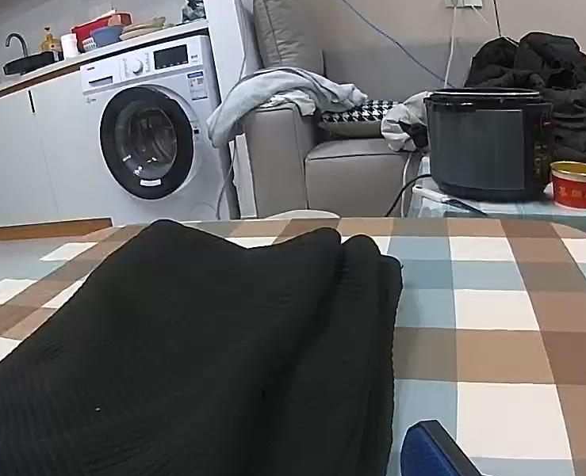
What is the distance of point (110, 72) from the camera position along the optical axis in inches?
81.64

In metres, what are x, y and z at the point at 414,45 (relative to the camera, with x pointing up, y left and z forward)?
(1.040, -0.689, 2.443)

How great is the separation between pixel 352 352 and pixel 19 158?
2.785 metres

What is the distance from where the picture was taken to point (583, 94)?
127.7cm

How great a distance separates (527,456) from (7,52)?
3.759m

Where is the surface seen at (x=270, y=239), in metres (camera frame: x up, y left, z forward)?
(-0.002, 0.028, 0.591)

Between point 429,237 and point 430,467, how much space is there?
471 mm

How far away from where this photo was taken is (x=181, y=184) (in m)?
2.115

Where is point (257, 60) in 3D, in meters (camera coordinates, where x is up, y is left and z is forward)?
(0.798, 0.134, 2.081)

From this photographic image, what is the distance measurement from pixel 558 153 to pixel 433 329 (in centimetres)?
104.1

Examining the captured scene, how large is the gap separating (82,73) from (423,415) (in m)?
2.331

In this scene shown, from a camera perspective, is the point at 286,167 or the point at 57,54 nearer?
the point at 286,167

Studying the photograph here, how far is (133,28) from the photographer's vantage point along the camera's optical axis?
7.017 ft

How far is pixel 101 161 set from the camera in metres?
2.308

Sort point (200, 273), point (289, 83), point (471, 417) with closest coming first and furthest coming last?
point (471, 417)
point (200, 273)
point (289, 83)

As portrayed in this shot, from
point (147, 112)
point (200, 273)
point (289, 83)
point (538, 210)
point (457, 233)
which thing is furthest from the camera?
point (147, 112)

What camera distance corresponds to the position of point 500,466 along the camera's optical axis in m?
0.213

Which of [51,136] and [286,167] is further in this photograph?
[51,136]

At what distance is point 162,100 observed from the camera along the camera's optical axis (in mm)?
1992

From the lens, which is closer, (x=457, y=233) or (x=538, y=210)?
(x=457, y=233)

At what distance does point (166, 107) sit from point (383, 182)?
970 millimetres

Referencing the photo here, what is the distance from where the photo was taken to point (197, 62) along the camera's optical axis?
197.4cm

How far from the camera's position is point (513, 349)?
1.030ft
